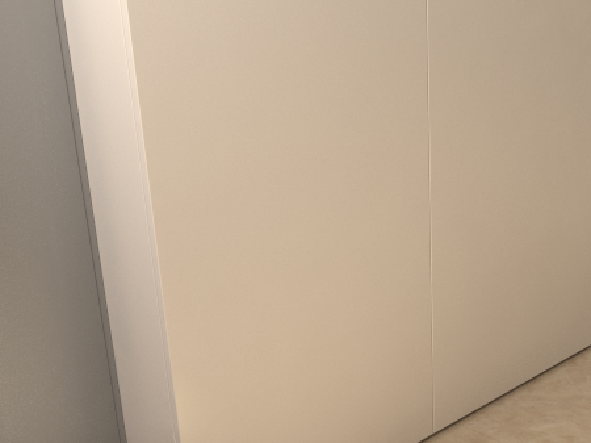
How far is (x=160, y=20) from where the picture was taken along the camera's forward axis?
221 centimetres

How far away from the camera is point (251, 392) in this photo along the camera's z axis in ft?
8.45

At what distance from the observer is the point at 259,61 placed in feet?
7.84

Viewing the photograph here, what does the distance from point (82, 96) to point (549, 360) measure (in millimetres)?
1669

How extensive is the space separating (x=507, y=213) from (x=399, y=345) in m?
0.47

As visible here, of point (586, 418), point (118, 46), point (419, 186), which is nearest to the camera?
point (118, 46)

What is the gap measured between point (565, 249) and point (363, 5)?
110 centimetres

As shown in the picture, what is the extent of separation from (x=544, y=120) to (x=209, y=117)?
1.11 metres

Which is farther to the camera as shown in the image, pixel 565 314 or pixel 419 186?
pixel 565 314

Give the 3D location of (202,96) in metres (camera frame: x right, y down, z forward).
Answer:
(-0.18, -0.24, 2.31)

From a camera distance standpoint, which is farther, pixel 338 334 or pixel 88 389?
pixel 338 334

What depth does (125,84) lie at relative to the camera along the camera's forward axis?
2.23 meters

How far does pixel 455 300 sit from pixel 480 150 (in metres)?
0.39

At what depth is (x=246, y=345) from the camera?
8.31 feet

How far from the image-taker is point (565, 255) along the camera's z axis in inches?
130

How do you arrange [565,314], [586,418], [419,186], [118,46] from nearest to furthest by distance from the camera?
[118,46]
[419,186]
[586,418]
[565,314]

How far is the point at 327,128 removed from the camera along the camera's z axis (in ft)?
8.39

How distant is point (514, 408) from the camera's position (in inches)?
126

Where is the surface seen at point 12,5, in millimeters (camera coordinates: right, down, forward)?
(-530, -401, 2219)

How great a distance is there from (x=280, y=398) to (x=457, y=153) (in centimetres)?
75

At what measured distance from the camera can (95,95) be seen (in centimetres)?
232

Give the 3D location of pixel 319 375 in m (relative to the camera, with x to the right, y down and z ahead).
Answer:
(0.06, 0.36, 2.72)

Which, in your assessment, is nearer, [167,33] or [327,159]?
[167,33]
